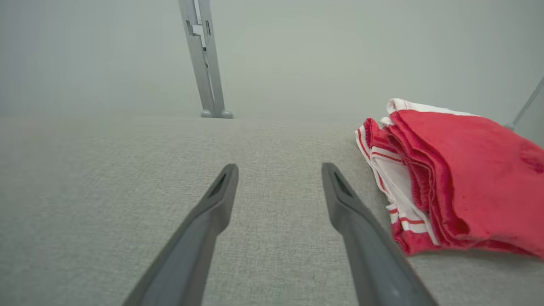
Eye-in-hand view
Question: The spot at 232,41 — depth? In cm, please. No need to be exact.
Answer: The distance between the lens and the spot at 232,41 is 58 cm.

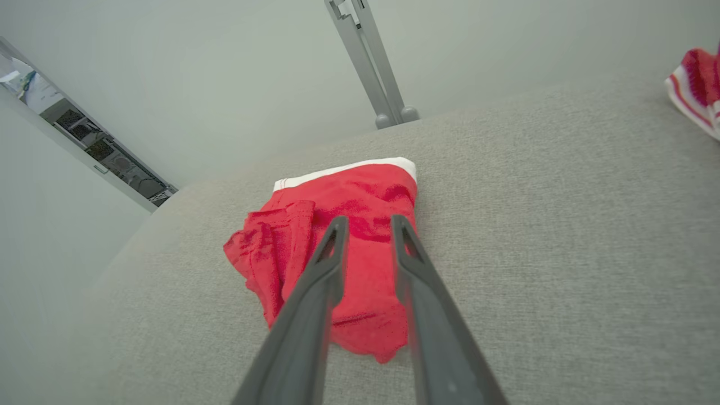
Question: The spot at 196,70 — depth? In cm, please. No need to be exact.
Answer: The distance between the lens and the spot at 196,70 is 73 cm.

